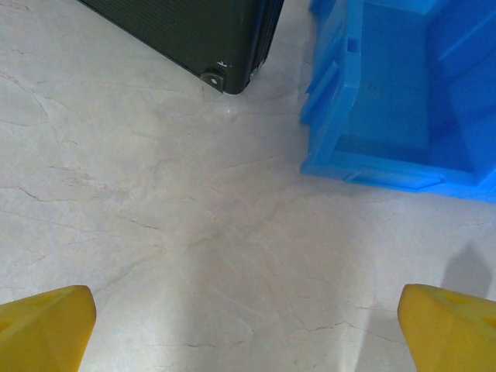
fingertips—the ribbed black case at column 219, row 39 distance? Use millimetres.
Answer:
I'd put it at 189 mm.
